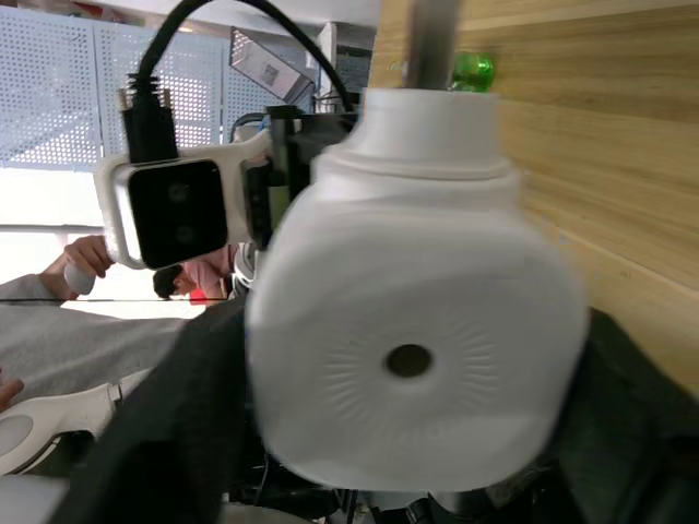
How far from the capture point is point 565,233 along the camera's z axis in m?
0.304

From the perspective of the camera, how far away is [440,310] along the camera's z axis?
71mm

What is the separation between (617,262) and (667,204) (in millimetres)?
45

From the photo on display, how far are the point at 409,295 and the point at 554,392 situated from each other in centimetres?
3.4

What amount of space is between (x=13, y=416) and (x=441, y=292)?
1.320 ft

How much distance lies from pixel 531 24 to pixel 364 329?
36.3 cm

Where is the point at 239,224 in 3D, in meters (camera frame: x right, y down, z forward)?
(-0.052, -0.018, 0.200)

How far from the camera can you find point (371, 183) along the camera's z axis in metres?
0.068

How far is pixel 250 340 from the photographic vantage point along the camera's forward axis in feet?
0.238

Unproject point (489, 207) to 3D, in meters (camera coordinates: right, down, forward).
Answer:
(0.023, -0.009, 0.069)

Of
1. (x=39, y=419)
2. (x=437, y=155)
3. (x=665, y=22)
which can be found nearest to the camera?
(x=437, y=155)

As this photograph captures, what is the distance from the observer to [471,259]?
2.63 inches

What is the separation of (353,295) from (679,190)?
246mm

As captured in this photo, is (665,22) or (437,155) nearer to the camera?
(437,155)

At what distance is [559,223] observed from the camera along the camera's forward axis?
30.9 centimetres

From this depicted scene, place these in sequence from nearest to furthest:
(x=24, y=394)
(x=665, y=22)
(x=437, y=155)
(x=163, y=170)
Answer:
(x=437, y=155)
(x=163, y=170)
(x=665, y=22)
(x=24, y=394)

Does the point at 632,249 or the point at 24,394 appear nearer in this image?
the point at 632,249

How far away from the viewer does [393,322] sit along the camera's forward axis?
0.072 metres

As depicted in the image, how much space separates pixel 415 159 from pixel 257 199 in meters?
0.136

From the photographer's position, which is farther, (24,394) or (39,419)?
(24,394)

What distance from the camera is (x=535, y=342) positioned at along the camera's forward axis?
72 mm

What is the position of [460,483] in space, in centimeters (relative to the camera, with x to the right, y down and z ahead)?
(2.2, 4.4, 8.5)

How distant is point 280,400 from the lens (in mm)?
76
